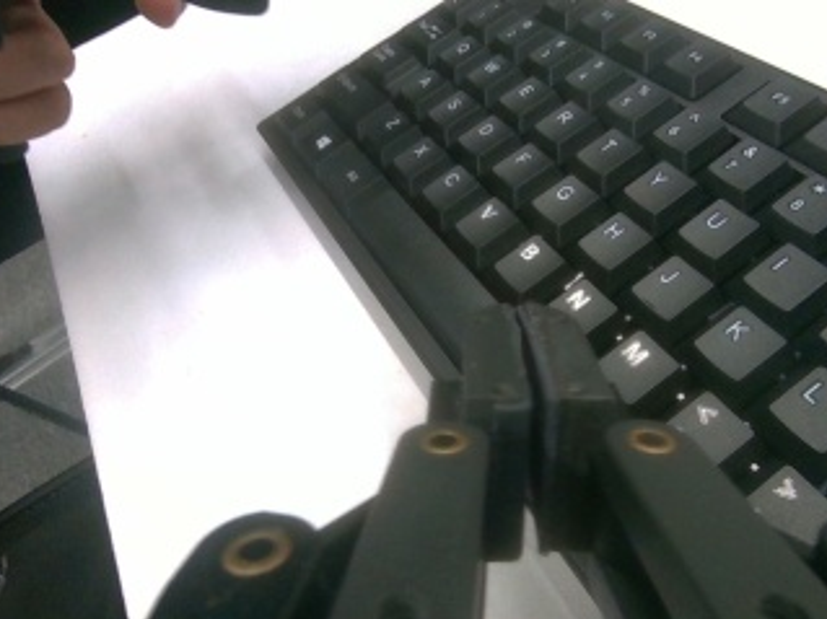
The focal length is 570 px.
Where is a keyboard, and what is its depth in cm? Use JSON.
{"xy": [556, 156], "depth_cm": 16.1}
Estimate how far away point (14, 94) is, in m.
0.182
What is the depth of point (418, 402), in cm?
14.9
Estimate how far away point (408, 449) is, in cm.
6.6
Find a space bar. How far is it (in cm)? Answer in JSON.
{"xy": [442, 291], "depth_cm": 14.5}
